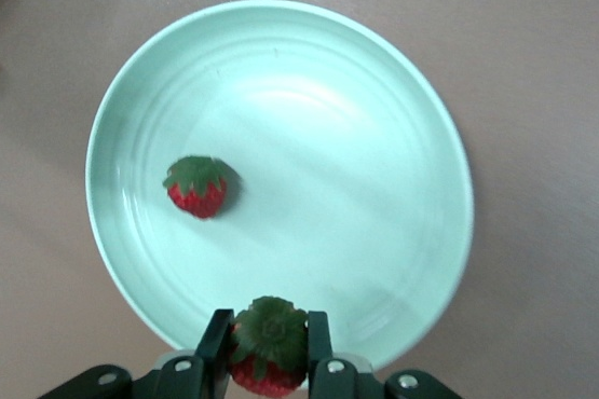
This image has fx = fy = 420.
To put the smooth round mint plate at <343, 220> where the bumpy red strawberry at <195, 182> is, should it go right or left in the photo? Left.
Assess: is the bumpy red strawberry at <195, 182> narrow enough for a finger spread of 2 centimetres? No.
